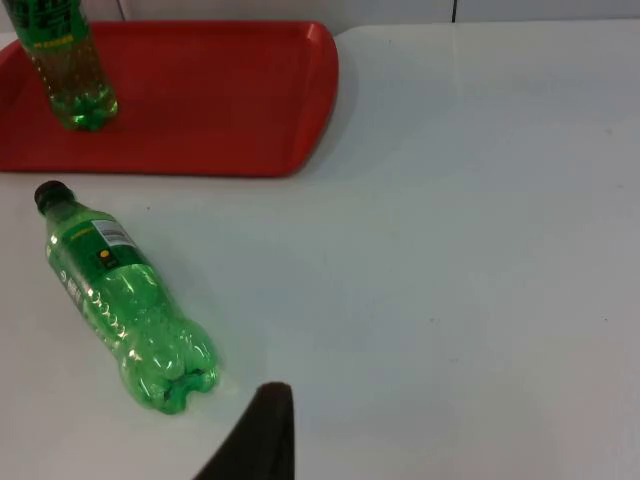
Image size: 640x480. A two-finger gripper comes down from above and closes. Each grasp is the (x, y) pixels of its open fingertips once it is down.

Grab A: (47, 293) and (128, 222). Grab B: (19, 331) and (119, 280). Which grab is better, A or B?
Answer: A

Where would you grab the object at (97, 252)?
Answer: [[57, 305], [154, 251]]

